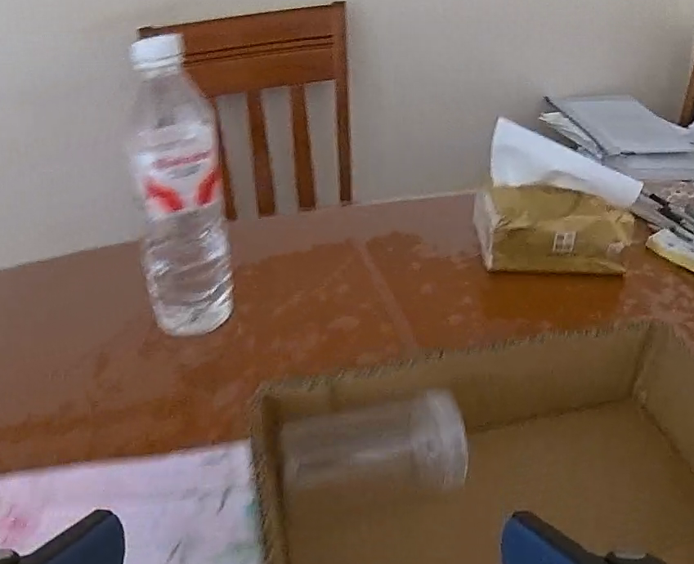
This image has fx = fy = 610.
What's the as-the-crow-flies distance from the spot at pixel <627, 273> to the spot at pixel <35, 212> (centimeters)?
~110.3 cm
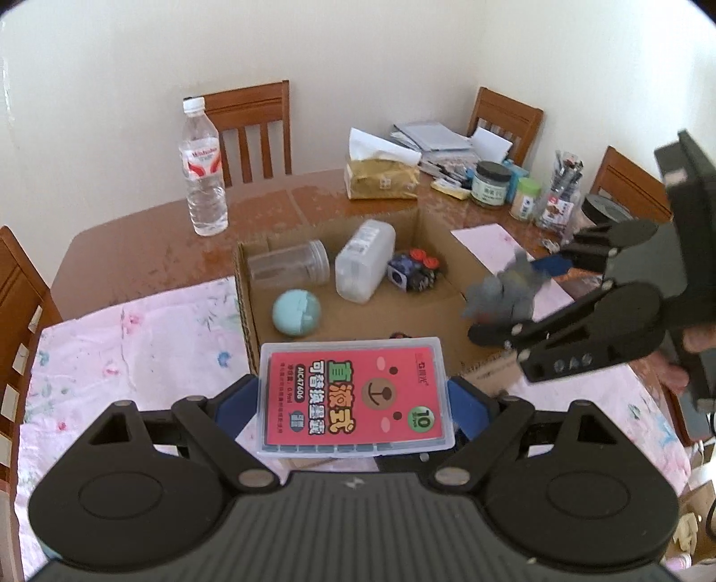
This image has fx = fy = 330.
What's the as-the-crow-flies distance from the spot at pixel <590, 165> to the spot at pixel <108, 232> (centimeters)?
~144.7 cm
